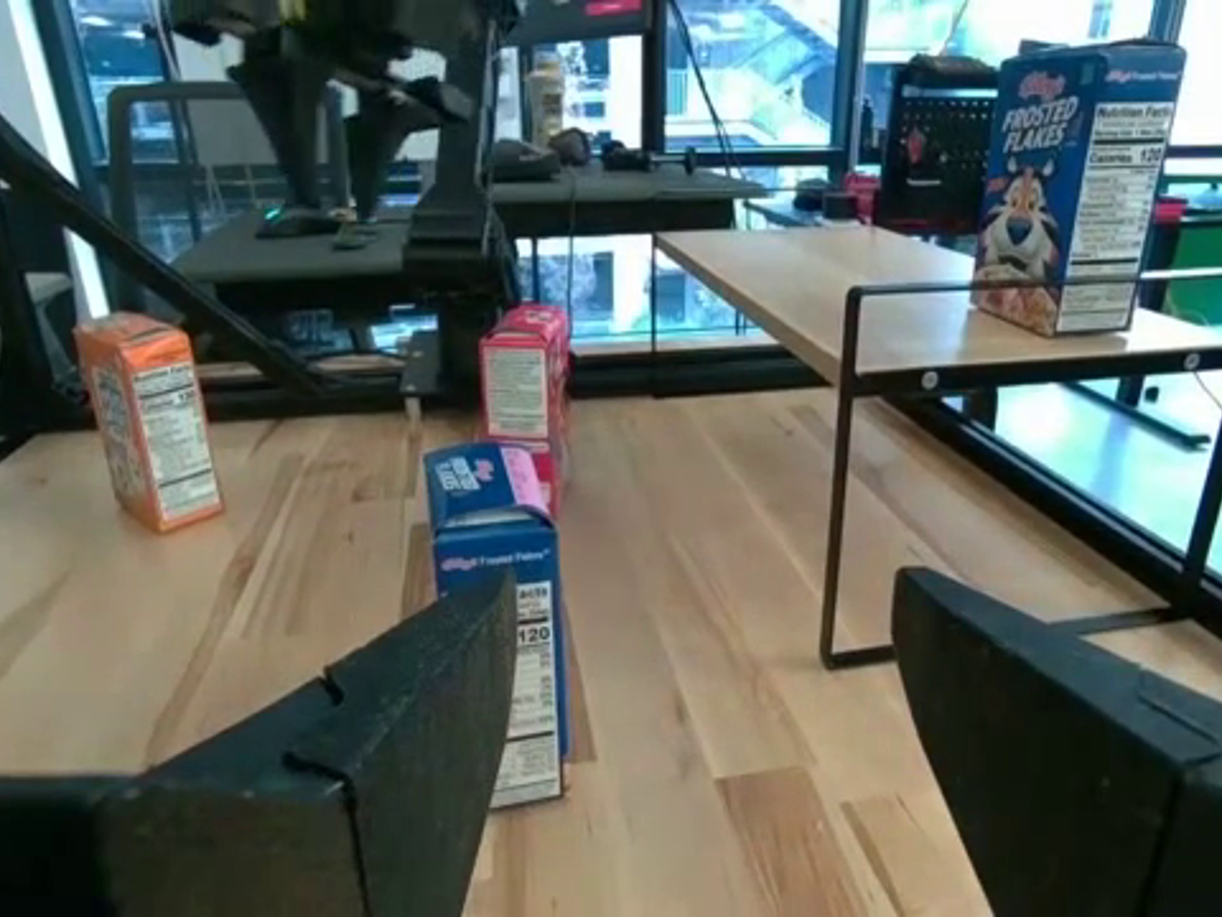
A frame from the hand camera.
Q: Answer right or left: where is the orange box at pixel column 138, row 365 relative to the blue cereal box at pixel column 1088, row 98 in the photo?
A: left
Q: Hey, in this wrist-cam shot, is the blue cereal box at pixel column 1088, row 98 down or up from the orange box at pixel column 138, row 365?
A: up
